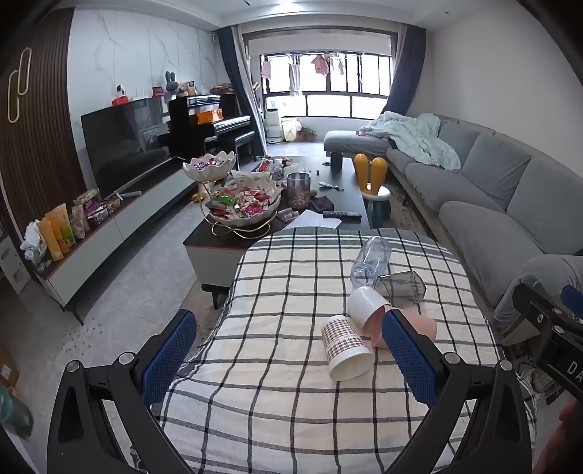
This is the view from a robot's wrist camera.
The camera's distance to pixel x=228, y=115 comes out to 2.923 metres.
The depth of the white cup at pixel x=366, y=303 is 0.355 metres.
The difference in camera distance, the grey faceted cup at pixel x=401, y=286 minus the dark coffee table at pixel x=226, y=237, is -0.385 metres.
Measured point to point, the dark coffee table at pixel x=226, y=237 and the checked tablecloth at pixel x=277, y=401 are 0.616 metres apart.
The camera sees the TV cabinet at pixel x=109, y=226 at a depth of 1.101 metres.
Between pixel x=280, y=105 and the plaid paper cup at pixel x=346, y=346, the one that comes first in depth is the plaid paper cup at pixel x=346, y=346.
